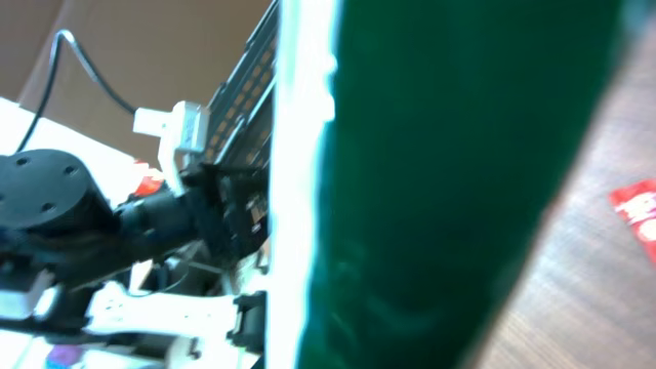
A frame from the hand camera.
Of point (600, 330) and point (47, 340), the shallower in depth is point (600, 330).
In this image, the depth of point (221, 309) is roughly 0.479 meters.
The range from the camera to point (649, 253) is 0.304 meters.
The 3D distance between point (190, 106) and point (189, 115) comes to 0.008 meters.
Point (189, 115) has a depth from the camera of 0.279 meters.
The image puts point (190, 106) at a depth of 0.280 meters.
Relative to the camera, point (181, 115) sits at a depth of 0.275 meters.
